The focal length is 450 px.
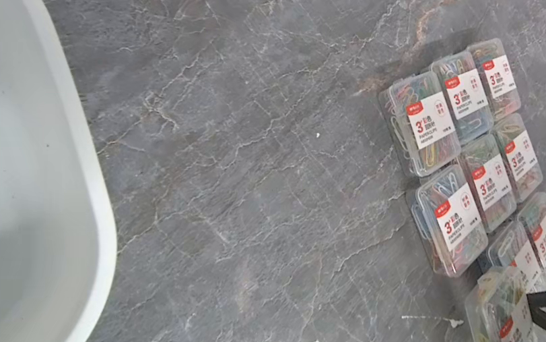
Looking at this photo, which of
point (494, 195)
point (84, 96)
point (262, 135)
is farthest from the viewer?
point (494, 195)

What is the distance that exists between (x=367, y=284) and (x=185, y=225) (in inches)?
5.05

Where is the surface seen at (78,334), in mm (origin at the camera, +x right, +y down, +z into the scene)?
(-61, 50, 187)

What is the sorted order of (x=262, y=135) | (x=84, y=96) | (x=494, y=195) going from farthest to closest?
1. (x=494, y=195)
2. (x=262, y=135)
3. (x=84, y=96)

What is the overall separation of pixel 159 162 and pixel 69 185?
65 millimetres

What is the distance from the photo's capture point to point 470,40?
406 millimetres

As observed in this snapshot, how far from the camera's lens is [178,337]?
0.27 m

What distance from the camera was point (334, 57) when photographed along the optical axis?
329 millimetres

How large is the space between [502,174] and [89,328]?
31.5 centimetres

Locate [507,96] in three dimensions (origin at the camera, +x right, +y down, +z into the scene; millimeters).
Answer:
(221, -64, 386)

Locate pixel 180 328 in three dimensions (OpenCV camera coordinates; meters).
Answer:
(-0.042, 0.073, 0.267)

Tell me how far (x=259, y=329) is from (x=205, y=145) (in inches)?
4.06

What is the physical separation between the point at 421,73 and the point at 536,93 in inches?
8.18

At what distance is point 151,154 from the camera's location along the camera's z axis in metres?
0.27

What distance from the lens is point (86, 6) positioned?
0.860ft

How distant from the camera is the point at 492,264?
0.36 metres

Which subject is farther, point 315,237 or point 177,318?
point 315,237

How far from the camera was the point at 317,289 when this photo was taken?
30.3 centimetres

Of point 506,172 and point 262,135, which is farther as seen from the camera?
point 506,172

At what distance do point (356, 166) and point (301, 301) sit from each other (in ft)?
0.30

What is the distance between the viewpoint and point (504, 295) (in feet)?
1.02

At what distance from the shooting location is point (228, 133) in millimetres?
288
